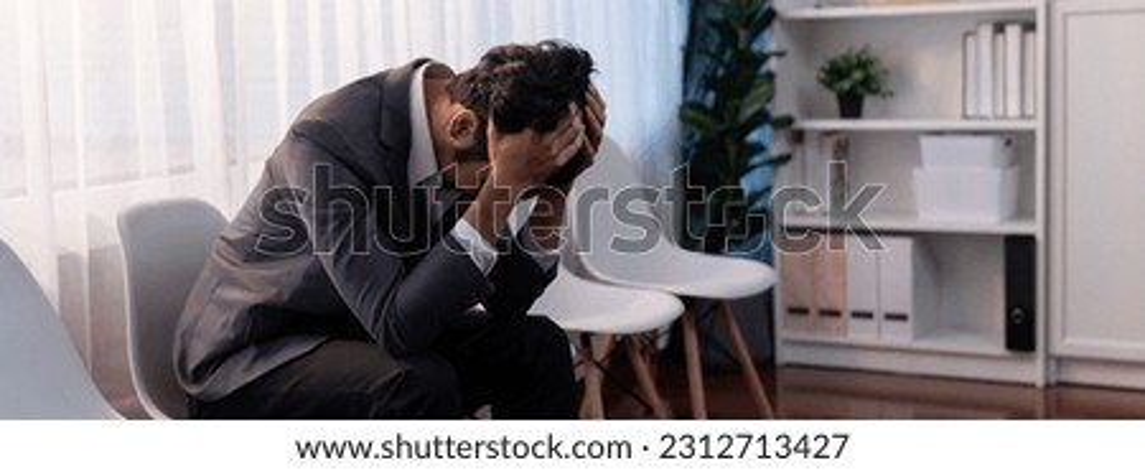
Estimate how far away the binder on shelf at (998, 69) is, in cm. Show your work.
Opposite edges: (999, 23), (999, 117)
Physical size ≈ 22.3 cm
Size in the image = 117 - 23 = 94 px
Focal length ≈ 1570 px
Distance from the camera = focal length × physical size / size in the image = 1570 × 22.3 / 94 = 372.5 cm
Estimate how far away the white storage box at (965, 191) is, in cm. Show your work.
Opposite edges: (914, 194), (1018, 194)
Physical size ≈ 25.1 cm
Size in the image = 1018 - 914 = 104 px
Distance from the camera = focal length × physical size / size in the image = 1570 × 25.1 / 104 = 378.9 cm
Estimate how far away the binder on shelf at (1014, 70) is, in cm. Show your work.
Opposite edges: (1013, 23), (1013, 118)
Physical size ≈ 22.4 cm
Size in the image = 118 - 23 = 95 px
Distance from the camera = focal length × physical size / size in the image = 1570 × 22.4 / 95 = 370.2 cm
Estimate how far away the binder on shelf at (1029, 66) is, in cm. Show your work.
Opposite edges: (1029, 27), (1029, 117)
Physical size ≈ 21.1 cm
Size in the image = 117 - 27 = 90 px
Distance from the camera = focal length × physical size / size in the image = 1570 × 21.1 / 90 = 368.1 cm
